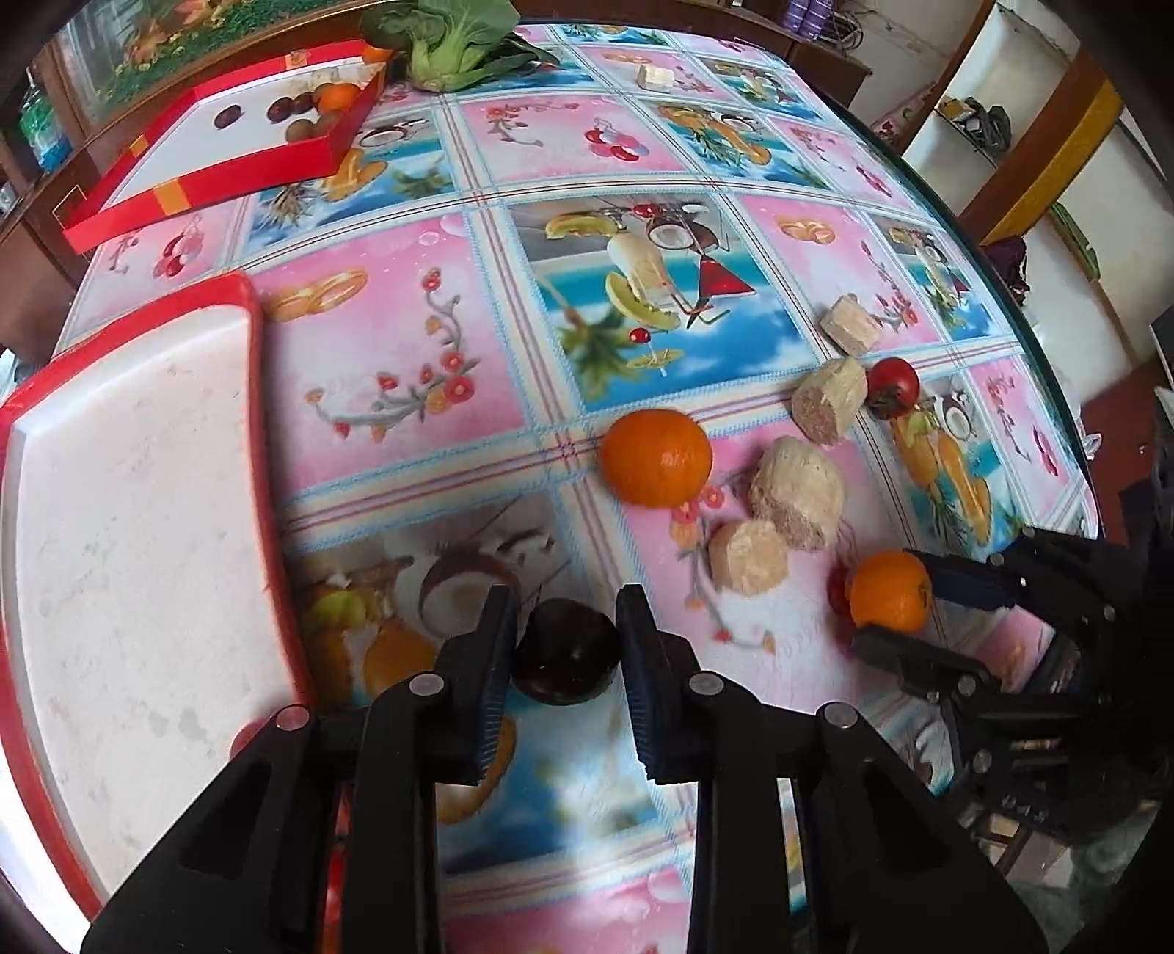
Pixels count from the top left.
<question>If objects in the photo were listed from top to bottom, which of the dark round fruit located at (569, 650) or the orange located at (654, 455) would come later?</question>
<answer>the dark round fruit</answer>
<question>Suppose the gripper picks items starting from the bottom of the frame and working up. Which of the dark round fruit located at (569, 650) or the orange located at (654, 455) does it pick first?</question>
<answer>the dark round fruit</answer>
